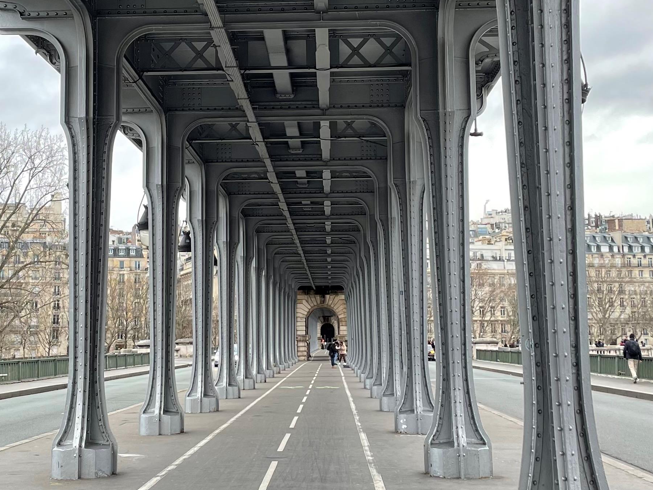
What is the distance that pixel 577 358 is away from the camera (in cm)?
634

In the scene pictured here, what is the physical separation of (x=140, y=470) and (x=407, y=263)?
864cm

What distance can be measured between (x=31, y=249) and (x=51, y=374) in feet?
33.7

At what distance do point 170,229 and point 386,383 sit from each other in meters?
9.64

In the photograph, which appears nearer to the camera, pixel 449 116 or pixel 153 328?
pixel 449 116

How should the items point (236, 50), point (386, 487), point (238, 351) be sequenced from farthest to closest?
point (238, 351)
point (236, 50)
point (386, 487)

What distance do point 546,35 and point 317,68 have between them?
32.7 feet

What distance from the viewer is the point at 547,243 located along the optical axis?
648 cm

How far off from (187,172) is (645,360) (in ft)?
66.7

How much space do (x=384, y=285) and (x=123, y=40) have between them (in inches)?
601

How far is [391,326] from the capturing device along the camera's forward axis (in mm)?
24801

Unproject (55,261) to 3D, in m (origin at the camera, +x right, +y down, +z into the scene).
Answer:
(-13.93, 0.81, 40.78)

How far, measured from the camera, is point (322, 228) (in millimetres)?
42768

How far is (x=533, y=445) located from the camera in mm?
6493

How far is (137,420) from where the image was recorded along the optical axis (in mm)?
20912

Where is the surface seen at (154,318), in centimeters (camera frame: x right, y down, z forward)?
(-384, 164, 1783)

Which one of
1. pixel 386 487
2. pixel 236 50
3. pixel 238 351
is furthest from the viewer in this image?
pixel 238 351

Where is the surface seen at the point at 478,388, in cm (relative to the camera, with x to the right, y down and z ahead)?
(639, 605, 3456)

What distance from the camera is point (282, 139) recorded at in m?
22.3

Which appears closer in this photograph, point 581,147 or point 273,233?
point 581,147

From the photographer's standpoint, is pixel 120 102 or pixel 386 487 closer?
pixel 386 487

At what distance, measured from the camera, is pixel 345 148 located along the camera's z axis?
85.2 feet

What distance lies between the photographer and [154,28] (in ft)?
44.4
